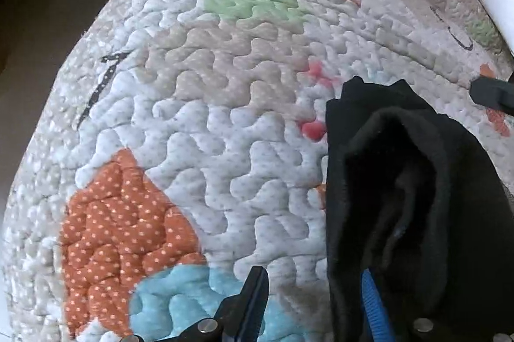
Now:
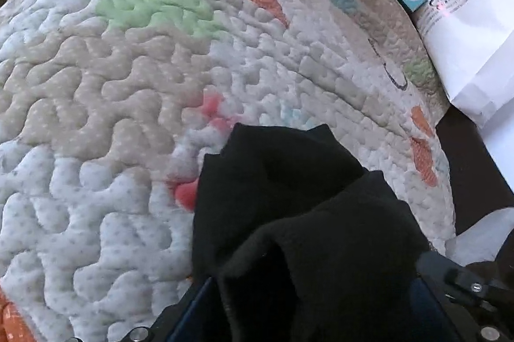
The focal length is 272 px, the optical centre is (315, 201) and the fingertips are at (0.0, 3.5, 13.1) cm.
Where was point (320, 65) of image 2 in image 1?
[392, 34]
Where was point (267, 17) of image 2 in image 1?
[341, 0]
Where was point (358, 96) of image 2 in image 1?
[429, 57]
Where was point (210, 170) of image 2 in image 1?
[335, 105]
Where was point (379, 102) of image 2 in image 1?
[447, 62]
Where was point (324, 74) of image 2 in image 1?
[397, 41]
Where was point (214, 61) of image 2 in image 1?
[310, 38]
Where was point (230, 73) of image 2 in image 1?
[324, 46]
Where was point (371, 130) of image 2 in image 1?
[444, 86]
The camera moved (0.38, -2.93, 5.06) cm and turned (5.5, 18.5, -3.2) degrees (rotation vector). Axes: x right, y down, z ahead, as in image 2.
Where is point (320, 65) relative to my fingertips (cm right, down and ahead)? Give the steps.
Match in image 1: (392, 34)
Lens distortion: too large to triangulate
Depth ≈ 24.5 cm
Right of the camera ≈ 0.5 cm
Down from the camera ≈ -13.6 cm
From the fingertips = (right, down, depth) - fingertips = (0.5, -13.6, 24.5) - (0.0, 3.5, 13.1) = (0.5, -17.1, 11.4) cm
Would the fingertips close on that exact spot? no
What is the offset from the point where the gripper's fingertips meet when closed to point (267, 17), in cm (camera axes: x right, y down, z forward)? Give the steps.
Match in image 1: (341, 0)
Lens distortion: too large to triangulate
Depth ≈ 19.5 cm
Right of the camera ≈ -4.1 cm
Down from the camera ≈ -16.1 cm
From the fingertips = (right, down, depth) - fingertips = (-4.1, -16.1, 19.5) - (0.0, 3.5, 13.1) = (-4.1, -19.6, 6.4) cm
Would the fingertips close on that exact spot? no
